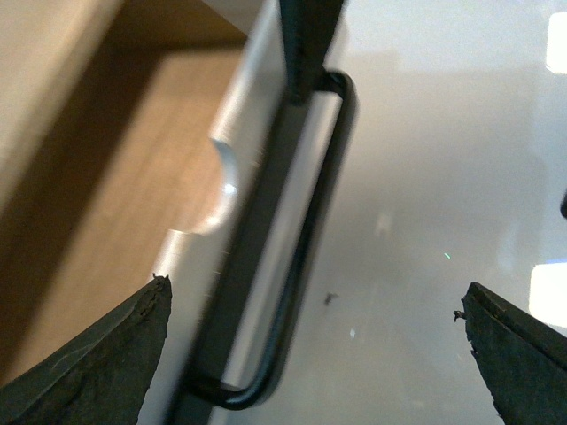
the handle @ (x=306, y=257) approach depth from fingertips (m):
0.037
